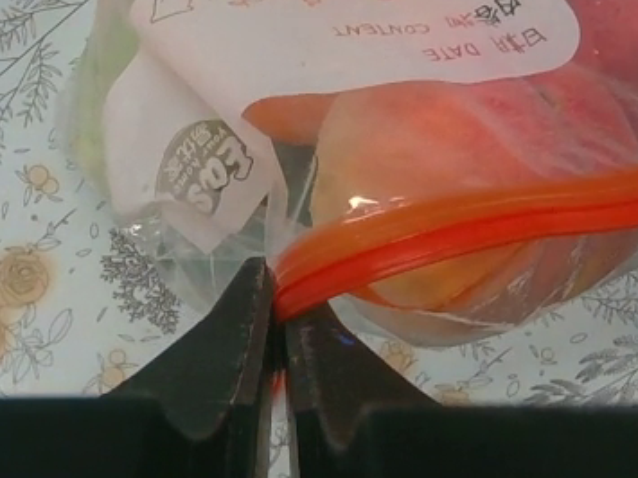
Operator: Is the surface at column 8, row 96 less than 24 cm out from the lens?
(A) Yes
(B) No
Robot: (B) No
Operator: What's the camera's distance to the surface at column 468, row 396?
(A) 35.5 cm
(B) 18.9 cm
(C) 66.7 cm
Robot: (A) 35.5 cm
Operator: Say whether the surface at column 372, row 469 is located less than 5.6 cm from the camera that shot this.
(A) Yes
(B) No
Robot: (A) Yes
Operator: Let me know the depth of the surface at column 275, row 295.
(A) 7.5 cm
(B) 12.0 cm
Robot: (B) 12.0 cm
